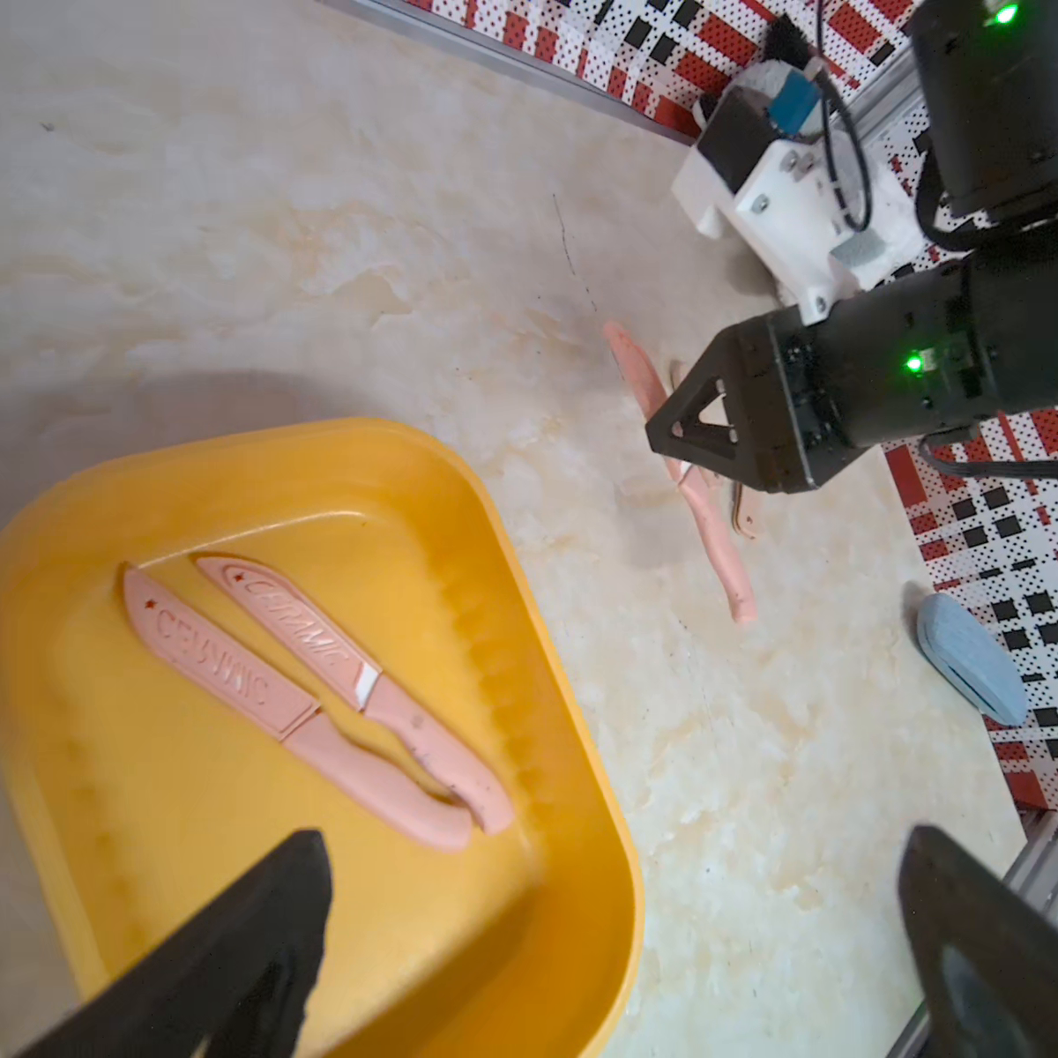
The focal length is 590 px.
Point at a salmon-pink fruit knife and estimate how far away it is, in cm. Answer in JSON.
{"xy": [259, 589], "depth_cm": 25.4}
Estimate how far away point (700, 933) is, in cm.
33.1
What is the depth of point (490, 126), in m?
0.42
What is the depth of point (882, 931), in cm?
41.6
